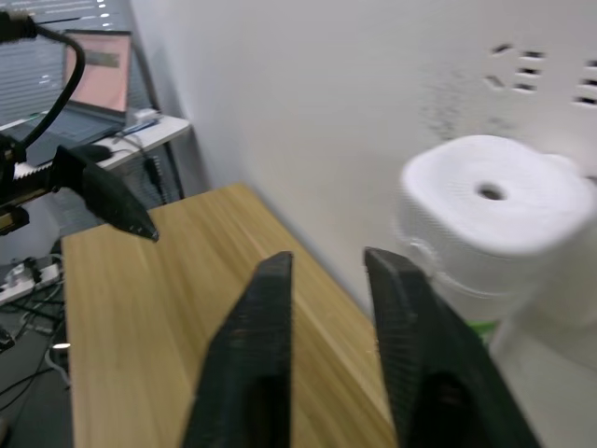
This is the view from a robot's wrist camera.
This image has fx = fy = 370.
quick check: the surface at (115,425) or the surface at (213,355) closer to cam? surface at (213,355)
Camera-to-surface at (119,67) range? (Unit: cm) 93.7
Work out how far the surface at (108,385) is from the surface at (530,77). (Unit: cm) 43.4
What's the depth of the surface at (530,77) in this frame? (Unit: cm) 15.9
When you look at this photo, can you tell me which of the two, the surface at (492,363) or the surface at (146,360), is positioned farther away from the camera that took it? surface at (146,360)
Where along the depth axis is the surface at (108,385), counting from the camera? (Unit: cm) 37.3
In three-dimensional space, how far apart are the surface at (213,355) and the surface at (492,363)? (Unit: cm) 4.9
